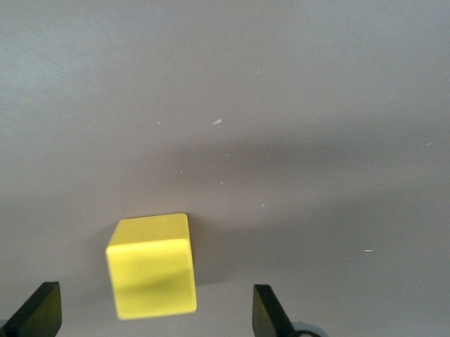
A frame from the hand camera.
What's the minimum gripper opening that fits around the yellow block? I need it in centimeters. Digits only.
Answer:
4.8
